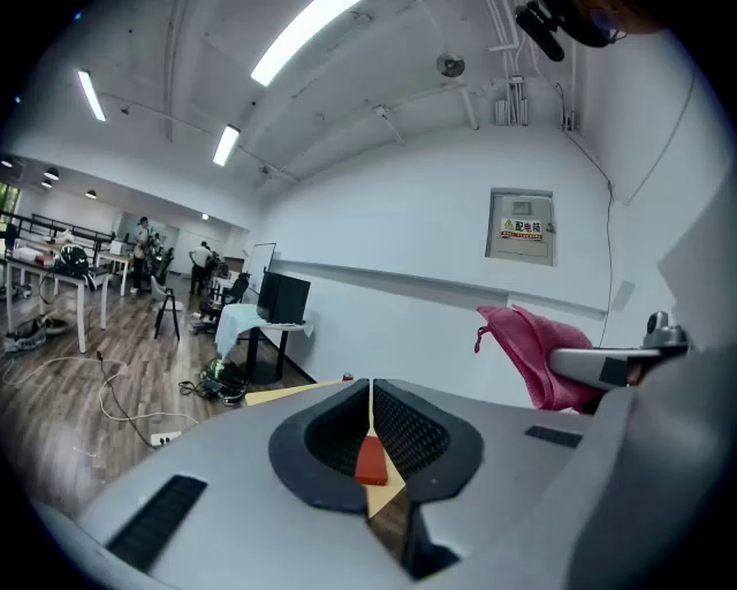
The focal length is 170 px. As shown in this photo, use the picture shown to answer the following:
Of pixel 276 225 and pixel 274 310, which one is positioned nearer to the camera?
pixel 274 310

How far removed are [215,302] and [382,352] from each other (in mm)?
2808

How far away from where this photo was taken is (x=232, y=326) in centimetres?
136.8

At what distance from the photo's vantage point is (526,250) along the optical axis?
0.889 meters

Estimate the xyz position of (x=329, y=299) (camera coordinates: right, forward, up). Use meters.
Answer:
(-0.467, 2.003, -0.052)

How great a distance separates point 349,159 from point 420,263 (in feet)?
6.536

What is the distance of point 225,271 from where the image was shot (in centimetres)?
384.1

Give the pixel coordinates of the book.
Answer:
[371,459]

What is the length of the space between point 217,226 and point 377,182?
5.124 metres

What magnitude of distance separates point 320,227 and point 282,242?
1016 millimetres

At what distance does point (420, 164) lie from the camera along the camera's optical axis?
1426mm

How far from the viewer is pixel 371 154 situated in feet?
6.093

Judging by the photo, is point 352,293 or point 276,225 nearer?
point 352,293

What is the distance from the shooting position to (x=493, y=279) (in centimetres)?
97.9

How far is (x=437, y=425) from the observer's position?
5.9 centimetres

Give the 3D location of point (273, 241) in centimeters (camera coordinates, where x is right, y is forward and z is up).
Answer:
(-181.0, 295.5, 100.2)

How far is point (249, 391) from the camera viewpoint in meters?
1.425

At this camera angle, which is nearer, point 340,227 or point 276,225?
point 340,227
